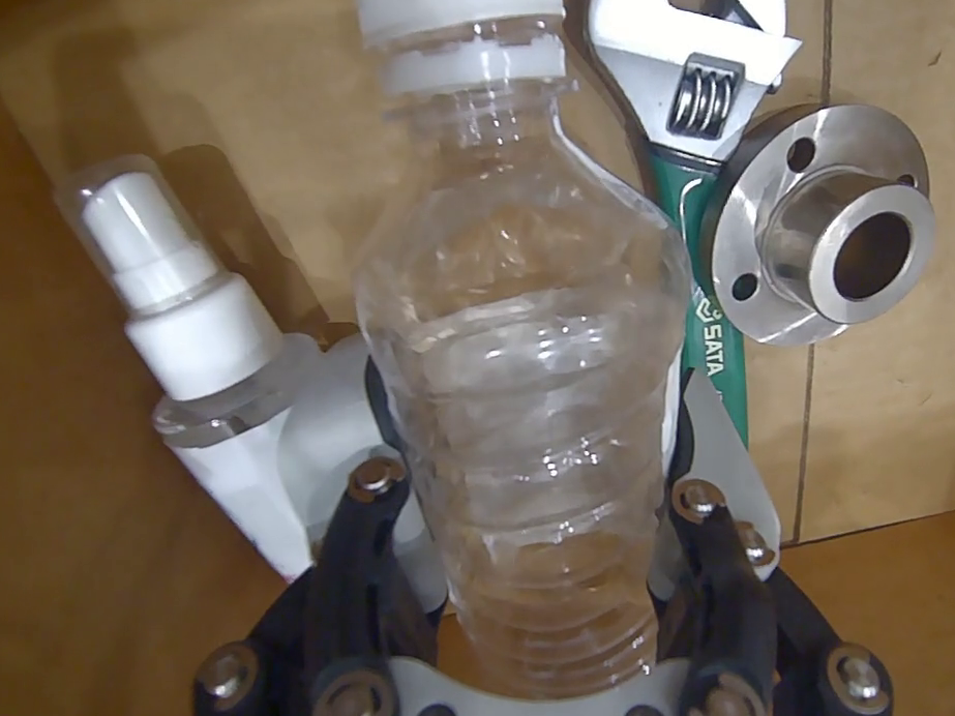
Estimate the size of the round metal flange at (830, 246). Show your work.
Actual span ≈ 4.7 cm
Edges: (775, 135), (867, 320)
Apparent span = √((867 - 775)² + (320 - 135)²) = 207 px
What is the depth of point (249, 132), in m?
0.109
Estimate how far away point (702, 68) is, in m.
0.100
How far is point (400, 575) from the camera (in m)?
0.086
